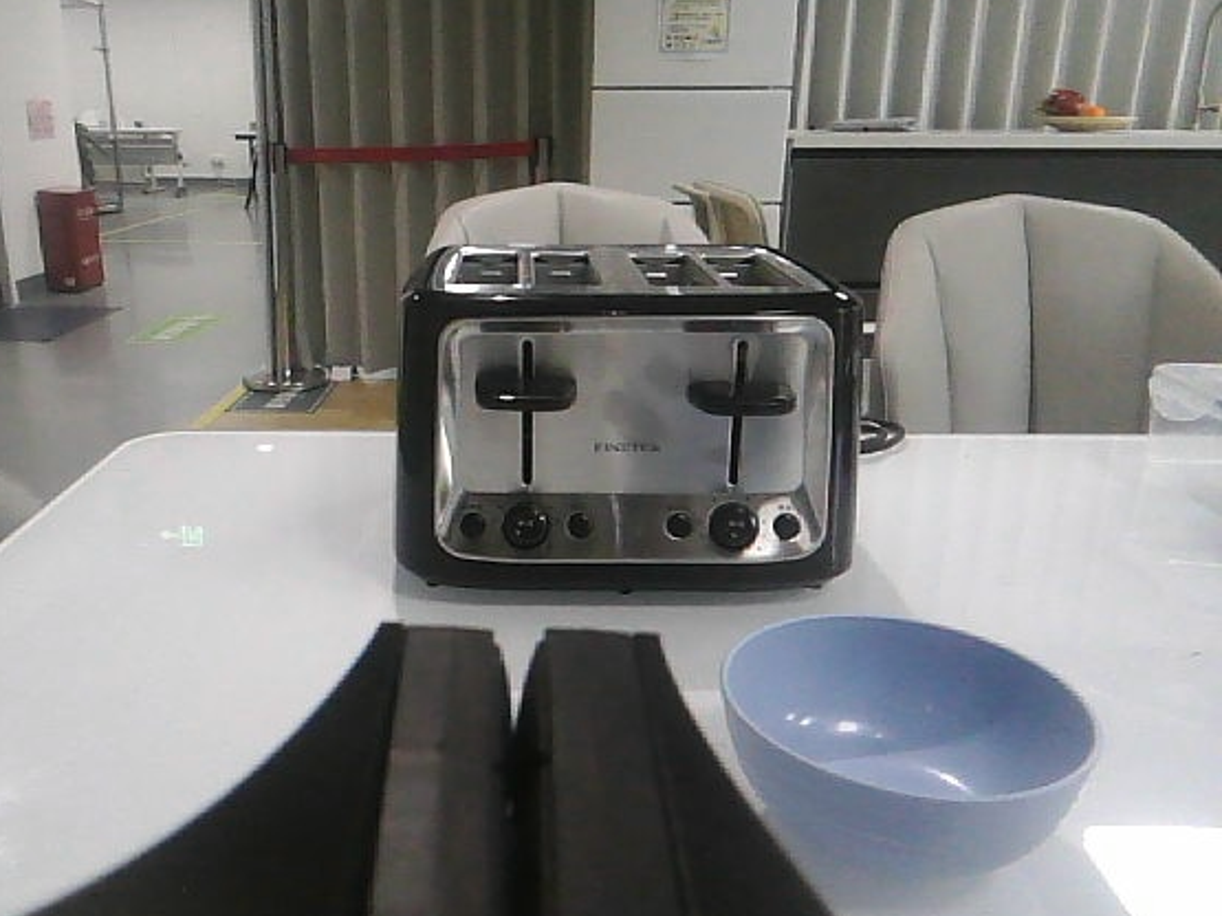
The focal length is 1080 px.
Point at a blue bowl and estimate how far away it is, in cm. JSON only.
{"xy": [908, 736], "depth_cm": 46.2}
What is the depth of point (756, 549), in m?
0.605
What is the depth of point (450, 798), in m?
0.087
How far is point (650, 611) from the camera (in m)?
0.612
